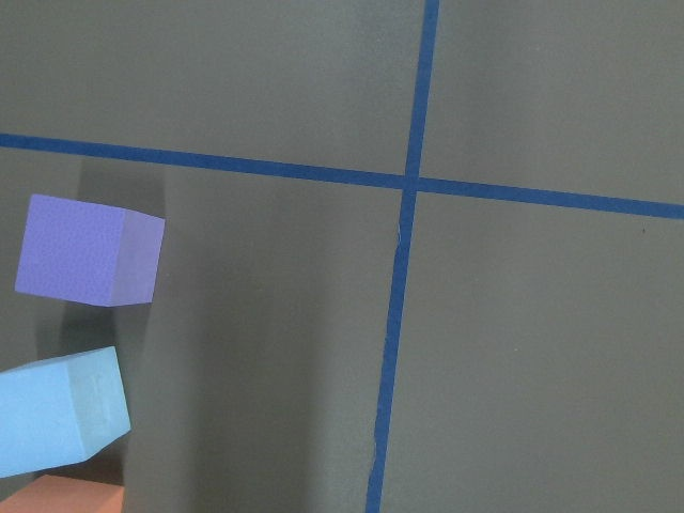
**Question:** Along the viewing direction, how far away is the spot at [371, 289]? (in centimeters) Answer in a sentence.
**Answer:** From where the picture was taken, the spot at [371, 289] is about 35.0 cm away.

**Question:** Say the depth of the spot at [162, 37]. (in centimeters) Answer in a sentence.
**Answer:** The spot at [162, 37] appears at a camera distance of 36.2 cm.

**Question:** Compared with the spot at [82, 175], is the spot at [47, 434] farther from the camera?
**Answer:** no

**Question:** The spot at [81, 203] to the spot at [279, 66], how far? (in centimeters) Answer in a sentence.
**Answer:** The straight-line distance between the spot at [81, 203] and the spot at [279, 66] is 16.5 cm.

